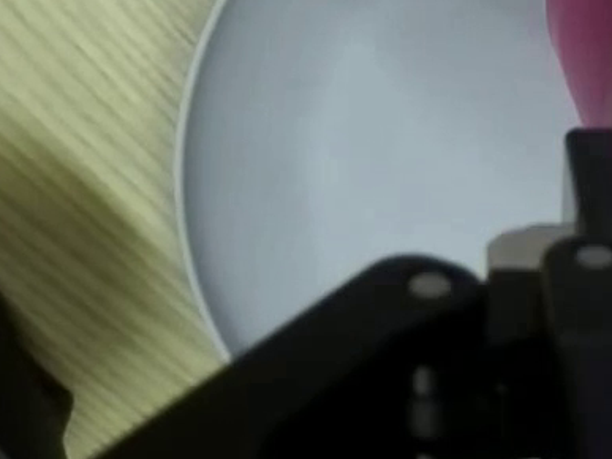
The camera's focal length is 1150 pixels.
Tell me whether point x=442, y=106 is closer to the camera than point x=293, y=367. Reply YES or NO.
NO
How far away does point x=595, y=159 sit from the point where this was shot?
Depth: 15.0 cm.
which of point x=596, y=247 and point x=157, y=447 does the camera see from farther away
The more distant is point x=596, y=247.
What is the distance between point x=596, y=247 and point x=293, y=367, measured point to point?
Estimated: 3.8 cm.
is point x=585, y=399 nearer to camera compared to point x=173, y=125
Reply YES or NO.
YES
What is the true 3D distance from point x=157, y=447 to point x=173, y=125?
Close to 21.2 cm.
